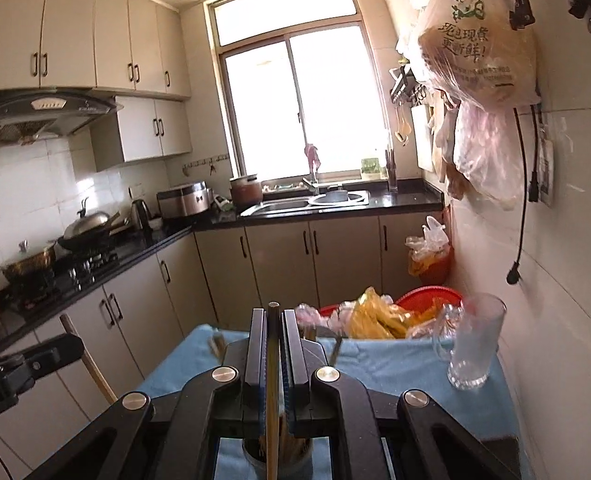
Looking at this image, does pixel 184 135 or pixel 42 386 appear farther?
pixel 184 135

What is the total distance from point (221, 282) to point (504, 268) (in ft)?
5.122

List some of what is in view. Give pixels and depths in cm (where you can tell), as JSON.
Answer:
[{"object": "dark cup", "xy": [277, 458]}, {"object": "glass mug", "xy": [474, 345]}, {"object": "blue-clothed table", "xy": [390, 369], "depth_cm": 47.9}]

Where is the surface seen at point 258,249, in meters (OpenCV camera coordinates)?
(-0.210, 0.054, 1.620)

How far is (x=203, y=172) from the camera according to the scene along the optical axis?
2138mm

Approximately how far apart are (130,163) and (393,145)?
1.733m

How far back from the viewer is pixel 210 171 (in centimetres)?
212.3

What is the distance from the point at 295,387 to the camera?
2.92 inches

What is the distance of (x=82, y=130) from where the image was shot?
1.356 m

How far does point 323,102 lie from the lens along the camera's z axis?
1.864 m

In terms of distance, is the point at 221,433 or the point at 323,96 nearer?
the point at 221,433

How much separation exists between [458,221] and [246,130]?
1.650m

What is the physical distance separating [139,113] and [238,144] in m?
0.814

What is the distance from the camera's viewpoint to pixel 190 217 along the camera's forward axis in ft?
5.873

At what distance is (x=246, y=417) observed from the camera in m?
0.064

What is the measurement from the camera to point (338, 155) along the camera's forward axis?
6.457 feet

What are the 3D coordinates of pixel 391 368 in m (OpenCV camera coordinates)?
(0.185, 0.240, 0.482)
